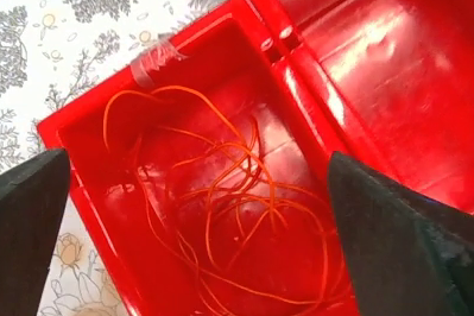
If the red tray at (422, 46) had to be moved to sit on the centre marker, should it go left or right? left
Is it true that the part of the red tray at (422, 46) is anywhere but the right half of the image? no
